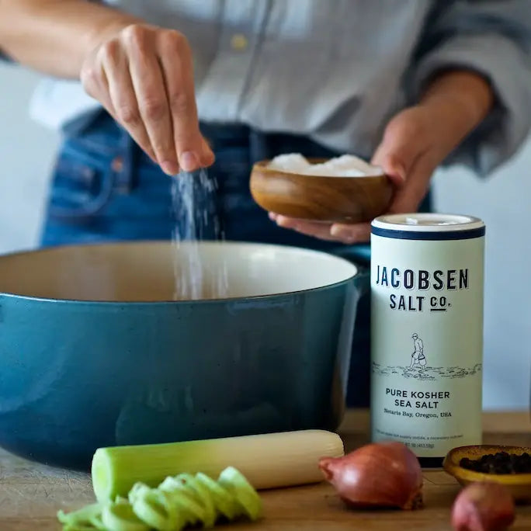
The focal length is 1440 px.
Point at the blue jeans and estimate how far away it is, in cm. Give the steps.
Pixel: (144, 203)
Edges: (60, 157), (367, 296)
Apparent span = sqrt((367 - 60)**2 + (296 - 157)**2) = 337 px
Real span ~ 31.9 cm
Depth = focal length * real span / apparent span = 1440 * 31.9 / 337 = 136.3 cm
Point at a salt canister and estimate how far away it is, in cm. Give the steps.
Pixel: (427, 332)
Edges: (427, 213), (427, 465)
Apparent span = 465 - 213 = 252 px
Real span ~ 17.4 cm
Depth = focal length * real span / apparent span = 1440 * 17.4 / 252 = 99.4 cm
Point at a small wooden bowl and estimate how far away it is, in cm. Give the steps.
Pixel: (320, 195)
Edges: (250, 185), (388, 201)
Apparent span = sqrt((388 - 250)**2 + (201 - 185)**2) = 139 px
Real span ~ 10.5 cm
Depth = focal length * real span / apparent span = 1440 * 10.5 / 139 = 108.8 cm
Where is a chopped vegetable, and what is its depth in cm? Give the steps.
Pixel: (215, 458)
Edges: (91, 470), (343, 451)
Apparent span = sqrt((343 - 91)**2 + (470 - 451)**2) = 253 px
Real span ~ 16.8 cm
Depth = focal length * real span / apparent span = 1440 * 16.8 / 253 = 95.6 cm
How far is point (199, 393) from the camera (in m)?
0.991
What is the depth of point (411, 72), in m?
1.383
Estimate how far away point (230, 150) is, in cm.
132.5
